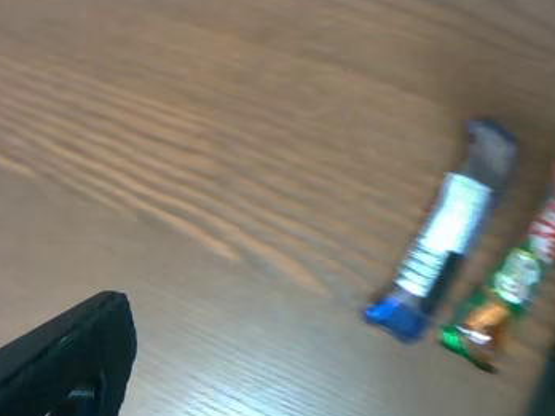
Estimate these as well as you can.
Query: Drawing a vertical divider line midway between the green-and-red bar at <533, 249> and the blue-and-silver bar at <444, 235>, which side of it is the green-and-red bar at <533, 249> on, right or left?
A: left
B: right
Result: B
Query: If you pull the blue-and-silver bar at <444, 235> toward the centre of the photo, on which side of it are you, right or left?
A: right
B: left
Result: B
